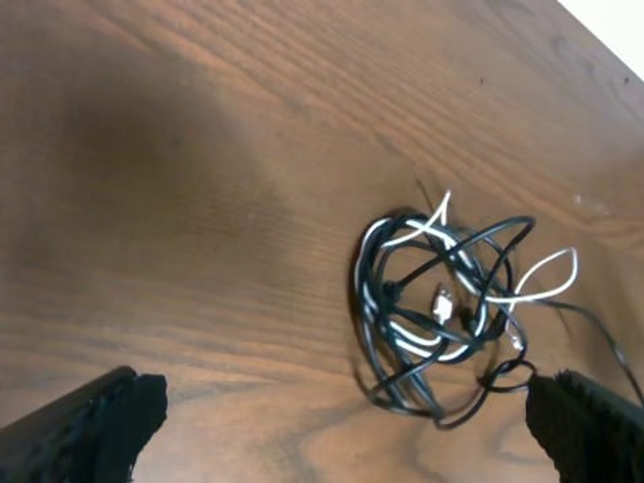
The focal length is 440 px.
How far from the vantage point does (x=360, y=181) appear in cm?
32.5

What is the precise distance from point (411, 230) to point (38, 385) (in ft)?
0.84

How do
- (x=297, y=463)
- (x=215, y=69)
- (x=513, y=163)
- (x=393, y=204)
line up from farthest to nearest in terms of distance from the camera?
(x=513, y=163)
(x=393, y=204)
(x=215, y=69)
(x=297, y=463)

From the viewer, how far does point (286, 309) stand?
272mm

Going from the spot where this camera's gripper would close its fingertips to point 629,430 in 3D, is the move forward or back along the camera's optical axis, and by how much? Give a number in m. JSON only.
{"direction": "back", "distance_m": 0.025}

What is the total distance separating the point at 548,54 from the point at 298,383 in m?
0.53

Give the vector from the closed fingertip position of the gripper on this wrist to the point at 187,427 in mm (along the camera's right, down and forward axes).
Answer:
(-74, 62, 133)

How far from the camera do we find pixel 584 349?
1.472ft

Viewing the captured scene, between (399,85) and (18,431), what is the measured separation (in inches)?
14.24

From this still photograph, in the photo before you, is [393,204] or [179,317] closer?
[179,317]

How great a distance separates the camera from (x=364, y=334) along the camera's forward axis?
294 mm

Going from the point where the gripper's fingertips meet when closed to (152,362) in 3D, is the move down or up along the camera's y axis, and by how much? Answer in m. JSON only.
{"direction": "down", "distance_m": 0.028}

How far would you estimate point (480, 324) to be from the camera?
1.101ft

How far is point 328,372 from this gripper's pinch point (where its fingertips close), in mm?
190

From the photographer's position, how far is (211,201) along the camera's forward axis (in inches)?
10.25

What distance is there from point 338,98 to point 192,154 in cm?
12.7

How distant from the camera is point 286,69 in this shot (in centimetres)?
30.9

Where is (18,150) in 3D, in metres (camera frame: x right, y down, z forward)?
(-0.144, -0.043, 0.214)

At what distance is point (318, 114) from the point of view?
0.32m

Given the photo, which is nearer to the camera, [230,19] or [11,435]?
[11,435]

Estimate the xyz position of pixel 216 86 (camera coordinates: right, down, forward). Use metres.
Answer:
(-0.066, -0.097, 0.277)

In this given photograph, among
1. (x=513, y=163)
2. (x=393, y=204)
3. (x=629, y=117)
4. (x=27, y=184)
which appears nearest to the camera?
(x=27, y=184)

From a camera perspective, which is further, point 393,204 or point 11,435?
point 393,204

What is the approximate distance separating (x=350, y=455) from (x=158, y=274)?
163 mm

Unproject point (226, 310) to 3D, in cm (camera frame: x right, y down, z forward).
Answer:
(-5.4, 3.9, 25.2)

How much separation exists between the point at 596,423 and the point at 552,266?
0.41m

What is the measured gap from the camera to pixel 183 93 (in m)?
0.26
